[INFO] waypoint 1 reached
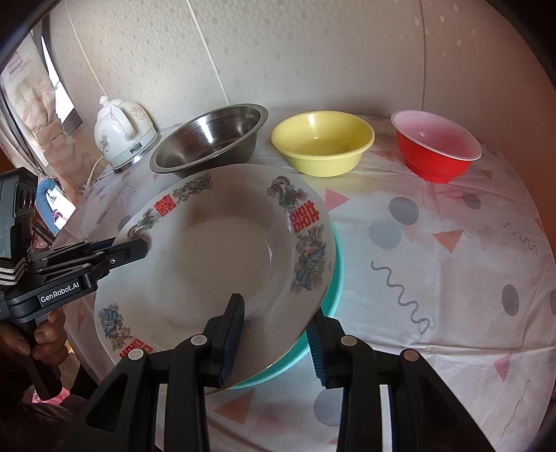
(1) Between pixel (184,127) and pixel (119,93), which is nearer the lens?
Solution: Pretty sure it's pixel (184,127).
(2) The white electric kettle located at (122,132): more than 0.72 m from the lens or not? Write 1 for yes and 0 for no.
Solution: 0
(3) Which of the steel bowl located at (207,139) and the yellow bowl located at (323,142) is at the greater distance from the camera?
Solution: I'd go with the steel bowl.
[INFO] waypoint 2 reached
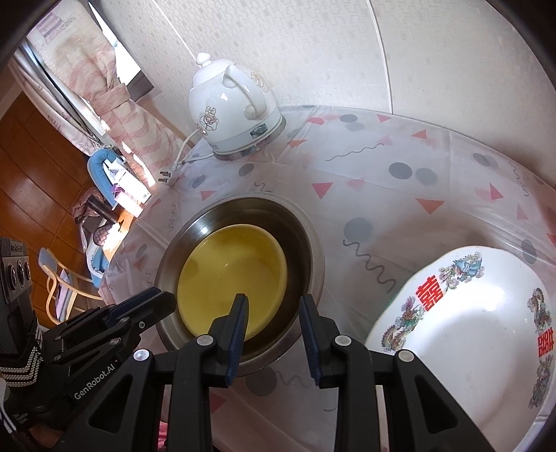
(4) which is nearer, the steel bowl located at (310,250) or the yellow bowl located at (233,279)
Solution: The steel bowl, I think.
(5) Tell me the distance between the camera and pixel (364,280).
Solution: Pixel (364,280) sits about 0.179 m away.
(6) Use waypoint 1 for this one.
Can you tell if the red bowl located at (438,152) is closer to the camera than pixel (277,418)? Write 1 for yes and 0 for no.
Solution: 0
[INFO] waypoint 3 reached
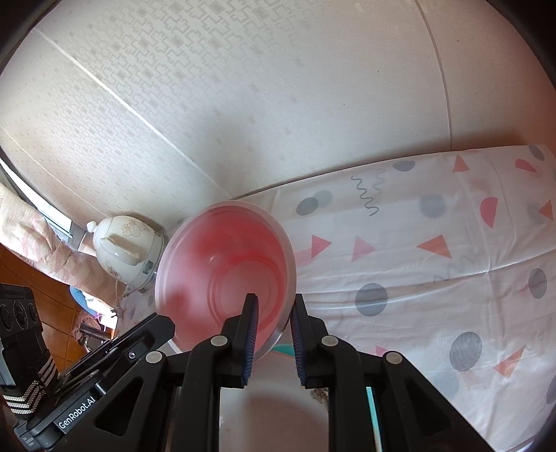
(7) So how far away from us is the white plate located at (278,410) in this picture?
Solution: Looks like 0.139 m.
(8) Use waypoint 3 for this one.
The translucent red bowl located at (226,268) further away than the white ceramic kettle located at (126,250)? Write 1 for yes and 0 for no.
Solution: 0
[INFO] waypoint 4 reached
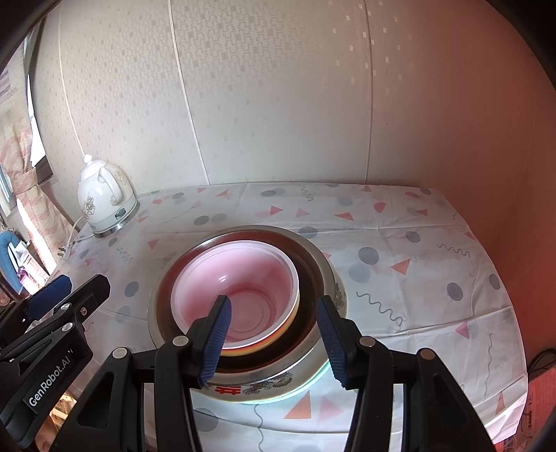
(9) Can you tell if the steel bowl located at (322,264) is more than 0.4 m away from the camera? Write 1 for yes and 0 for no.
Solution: 0
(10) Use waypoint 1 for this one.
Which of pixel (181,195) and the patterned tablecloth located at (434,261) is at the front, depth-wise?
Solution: The patterned tablecloth located at (434,261).
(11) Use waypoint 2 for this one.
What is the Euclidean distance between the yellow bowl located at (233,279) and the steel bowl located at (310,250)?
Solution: Somewhere around 0.088 m.
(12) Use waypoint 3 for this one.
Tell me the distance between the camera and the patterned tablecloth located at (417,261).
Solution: Maybe 0.162 m.
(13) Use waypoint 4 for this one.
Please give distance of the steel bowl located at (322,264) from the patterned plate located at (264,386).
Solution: That's roughly 0.120 m.
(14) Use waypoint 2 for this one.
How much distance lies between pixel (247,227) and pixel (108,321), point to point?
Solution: Just about 0.152 m.
